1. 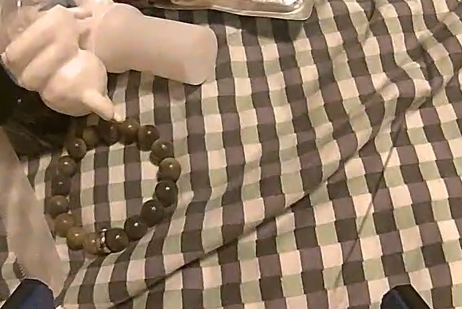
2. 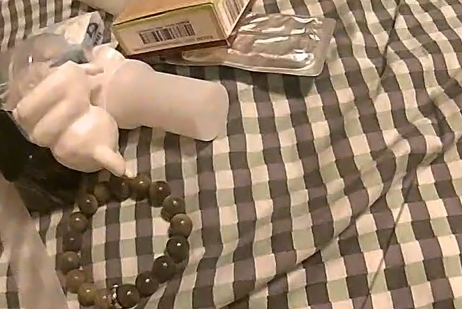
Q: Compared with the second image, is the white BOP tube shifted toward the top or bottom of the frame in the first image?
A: top
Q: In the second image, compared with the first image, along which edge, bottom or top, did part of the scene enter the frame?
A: top
